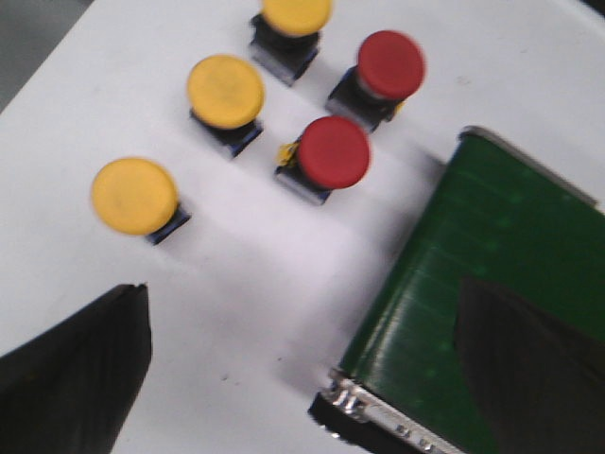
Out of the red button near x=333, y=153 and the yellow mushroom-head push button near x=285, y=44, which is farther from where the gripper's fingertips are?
The yellow mushroom-head push button.
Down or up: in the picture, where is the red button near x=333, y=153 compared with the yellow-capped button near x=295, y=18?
Down.
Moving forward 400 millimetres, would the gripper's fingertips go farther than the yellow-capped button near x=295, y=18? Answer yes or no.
Yes.
